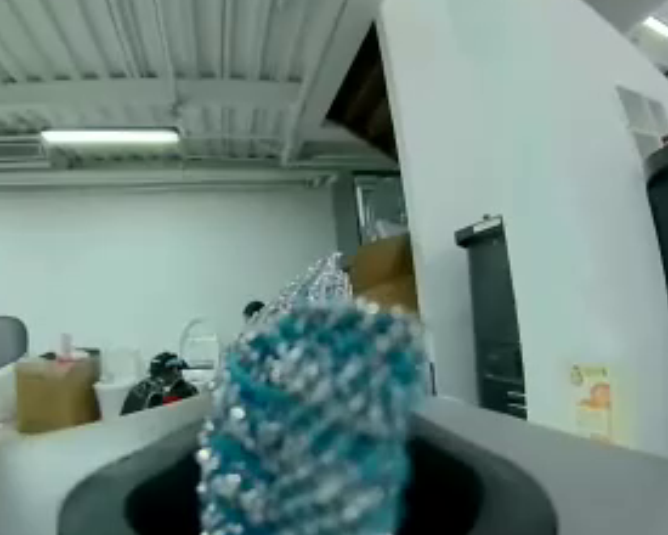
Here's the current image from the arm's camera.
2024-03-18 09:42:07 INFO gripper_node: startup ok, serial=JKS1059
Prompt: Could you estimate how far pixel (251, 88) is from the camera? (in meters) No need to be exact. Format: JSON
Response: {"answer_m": 2.5}

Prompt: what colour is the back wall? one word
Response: White

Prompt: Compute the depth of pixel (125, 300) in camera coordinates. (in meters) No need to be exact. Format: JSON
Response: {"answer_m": 3.3}

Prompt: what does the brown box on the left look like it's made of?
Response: Cardboard

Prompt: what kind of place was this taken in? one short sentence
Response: It looks like an indoor workspace with an exposed metal ceiling and a strip light.

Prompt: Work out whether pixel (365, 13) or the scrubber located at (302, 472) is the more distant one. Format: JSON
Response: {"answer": "pixel (365, 13)"}

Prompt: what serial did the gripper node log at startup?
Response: JKS1059

